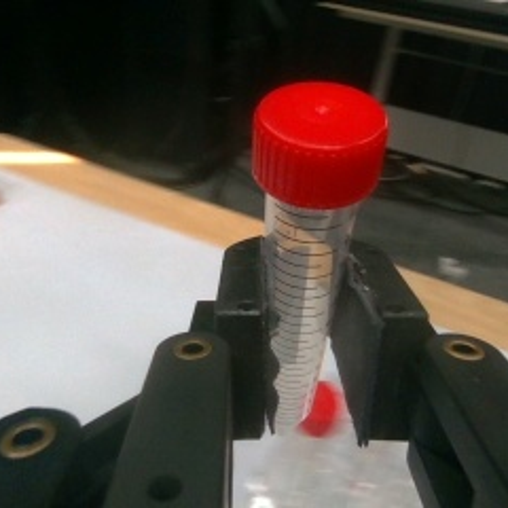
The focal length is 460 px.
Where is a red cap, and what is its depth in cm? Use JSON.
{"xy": [320, 121], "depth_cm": 5.8}
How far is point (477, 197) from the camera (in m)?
1.960
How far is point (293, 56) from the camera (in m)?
2.051
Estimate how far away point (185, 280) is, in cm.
42.2
